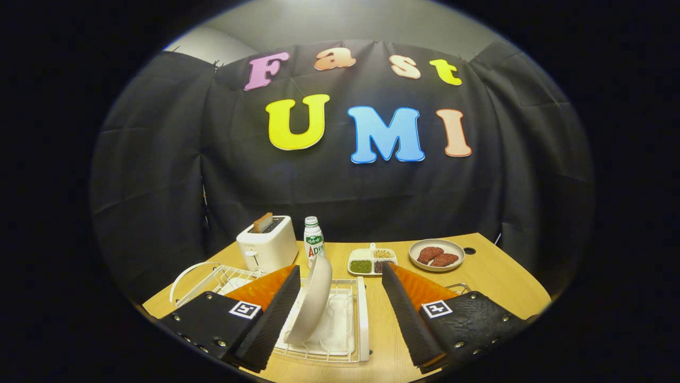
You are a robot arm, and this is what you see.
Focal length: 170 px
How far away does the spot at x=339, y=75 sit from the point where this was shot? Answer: Somewhere near 59.6 centimetres.
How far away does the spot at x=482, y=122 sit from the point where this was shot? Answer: Somewhere near 58.4 centimetres.
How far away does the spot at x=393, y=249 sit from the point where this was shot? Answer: Somewhere near 53.5 centimetres.
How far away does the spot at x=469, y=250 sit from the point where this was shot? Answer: Somewhere near 40.6 centimetres.
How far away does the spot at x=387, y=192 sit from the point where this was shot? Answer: Somewhere near 62.9 centimetres.
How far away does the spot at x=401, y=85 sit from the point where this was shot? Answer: Somewhere near 59.8 centimetres.
